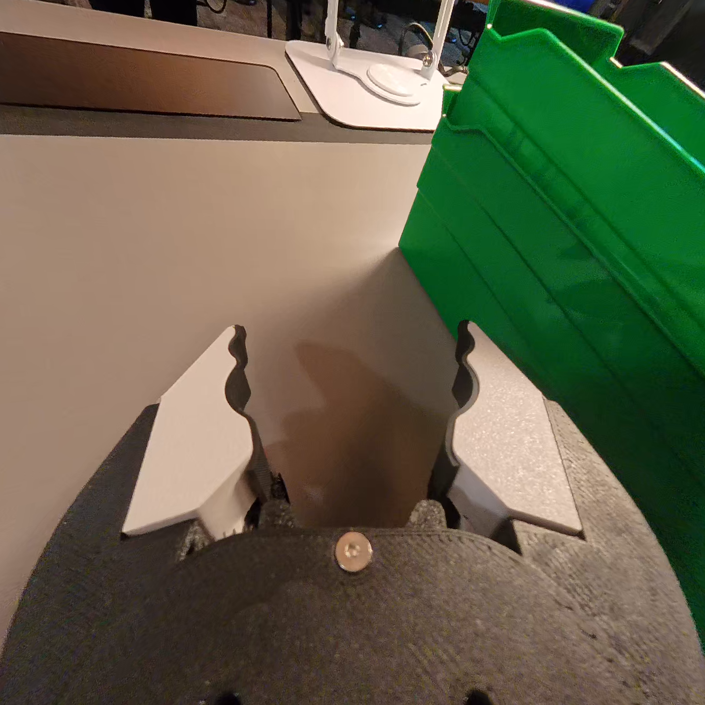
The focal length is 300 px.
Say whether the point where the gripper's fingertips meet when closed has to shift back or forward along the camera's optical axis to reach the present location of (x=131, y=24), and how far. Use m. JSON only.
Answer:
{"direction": "forward", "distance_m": 0.134}

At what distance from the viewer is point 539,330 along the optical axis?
0.15m

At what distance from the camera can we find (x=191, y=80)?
0.886 feet

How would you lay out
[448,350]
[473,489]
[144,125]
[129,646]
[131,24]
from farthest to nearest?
[131,24], [144,125], [448,350], [473,489], [129,646]

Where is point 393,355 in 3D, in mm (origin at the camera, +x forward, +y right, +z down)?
(192, 27, 2)

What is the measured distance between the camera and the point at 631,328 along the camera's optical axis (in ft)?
0.39

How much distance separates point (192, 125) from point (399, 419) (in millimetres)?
285

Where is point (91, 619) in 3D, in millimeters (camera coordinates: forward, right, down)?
(46, -41, 42)

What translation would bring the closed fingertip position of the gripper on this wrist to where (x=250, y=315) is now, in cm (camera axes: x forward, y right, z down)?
(2.7, -6.2, -0.6)

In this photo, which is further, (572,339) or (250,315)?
(250,315)

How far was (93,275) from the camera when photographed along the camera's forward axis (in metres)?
0.17

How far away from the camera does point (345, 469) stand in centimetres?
15.3

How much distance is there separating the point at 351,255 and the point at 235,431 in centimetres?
17.7

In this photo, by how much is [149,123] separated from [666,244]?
329mm

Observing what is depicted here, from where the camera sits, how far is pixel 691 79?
1366mm

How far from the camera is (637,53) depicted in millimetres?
1431

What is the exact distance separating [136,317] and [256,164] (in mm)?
162

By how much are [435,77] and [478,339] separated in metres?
0.49

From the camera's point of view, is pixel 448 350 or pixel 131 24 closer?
pixel 448 350

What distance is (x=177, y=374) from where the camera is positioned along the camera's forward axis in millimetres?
154

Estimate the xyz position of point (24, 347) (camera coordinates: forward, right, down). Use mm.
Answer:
(141, -156, -2)

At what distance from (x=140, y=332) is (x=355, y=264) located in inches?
5.63

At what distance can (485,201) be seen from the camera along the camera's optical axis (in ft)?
0.52

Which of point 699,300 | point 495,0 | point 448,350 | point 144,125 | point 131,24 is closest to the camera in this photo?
point 699,300

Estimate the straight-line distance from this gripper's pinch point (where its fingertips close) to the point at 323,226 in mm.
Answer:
115

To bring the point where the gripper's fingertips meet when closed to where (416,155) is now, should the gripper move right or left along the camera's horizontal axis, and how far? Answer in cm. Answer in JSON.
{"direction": "right", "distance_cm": 6.7}
